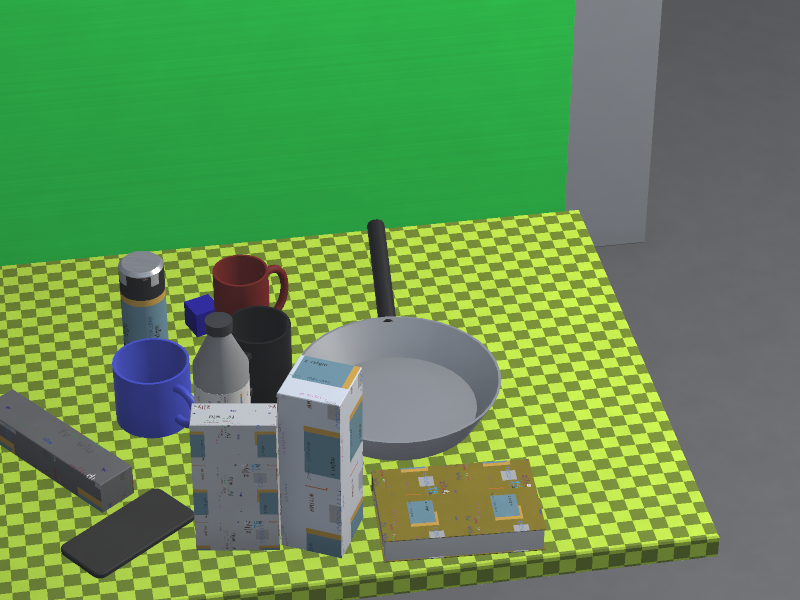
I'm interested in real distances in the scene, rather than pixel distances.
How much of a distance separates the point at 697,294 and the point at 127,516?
1.800 m

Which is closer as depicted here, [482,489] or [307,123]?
[482,489]

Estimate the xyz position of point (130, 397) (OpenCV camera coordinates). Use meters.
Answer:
(-0.305, 0.110, 2.801)

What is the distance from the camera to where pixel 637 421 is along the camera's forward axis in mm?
2857

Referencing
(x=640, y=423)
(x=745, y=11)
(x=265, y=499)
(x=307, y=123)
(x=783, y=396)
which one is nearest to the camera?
(x=265, y=499)

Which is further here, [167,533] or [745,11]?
[745,11]

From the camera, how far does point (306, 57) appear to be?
313.8 cm

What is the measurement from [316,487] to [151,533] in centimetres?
20.1

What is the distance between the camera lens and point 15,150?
3.141m

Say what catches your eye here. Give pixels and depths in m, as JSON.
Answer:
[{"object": "book", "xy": [457, 510], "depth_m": 2.682}, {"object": "box", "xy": [235, 476], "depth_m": 2.611}]

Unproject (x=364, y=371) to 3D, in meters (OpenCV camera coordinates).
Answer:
(-0.042, 0.085, 2.926)

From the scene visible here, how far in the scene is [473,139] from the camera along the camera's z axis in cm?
325.5

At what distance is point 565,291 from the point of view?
3.066m

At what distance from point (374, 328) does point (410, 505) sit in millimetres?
319

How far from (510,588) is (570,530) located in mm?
993

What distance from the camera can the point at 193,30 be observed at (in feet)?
10.127

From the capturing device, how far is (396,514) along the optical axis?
267.6 centimetres

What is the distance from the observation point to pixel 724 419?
157.79 inches
